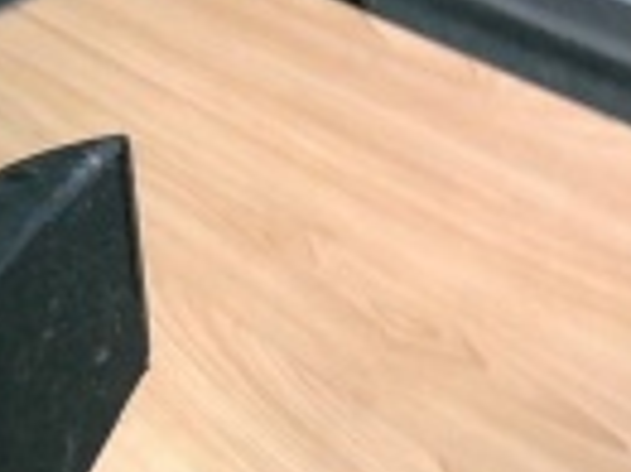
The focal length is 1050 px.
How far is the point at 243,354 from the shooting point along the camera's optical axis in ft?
1.552

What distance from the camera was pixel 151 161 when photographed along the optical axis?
57.4 centimetres

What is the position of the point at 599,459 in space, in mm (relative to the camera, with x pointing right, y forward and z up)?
(114, 416, -89)

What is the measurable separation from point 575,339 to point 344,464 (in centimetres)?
11.6

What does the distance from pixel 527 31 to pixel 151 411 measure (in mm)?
1370

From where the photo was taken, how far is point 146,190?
1.828ft

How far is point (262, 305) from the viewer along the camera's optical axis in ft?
1.619

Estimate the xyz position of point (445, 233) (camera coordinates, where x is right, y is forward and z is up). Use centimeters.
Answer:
(6.5, 51.6, 0.2)

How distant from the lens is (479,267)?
49.8 cm

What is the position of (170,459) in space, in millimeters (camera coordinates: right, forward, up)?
(-54, 438, -87)

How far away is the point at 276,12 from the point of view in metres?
0.677

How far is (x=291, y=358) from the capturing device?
1.539ft

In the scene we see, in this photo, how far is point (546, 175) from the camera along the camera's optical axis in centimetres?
54.2

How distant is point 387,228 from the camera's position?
523 millimetres
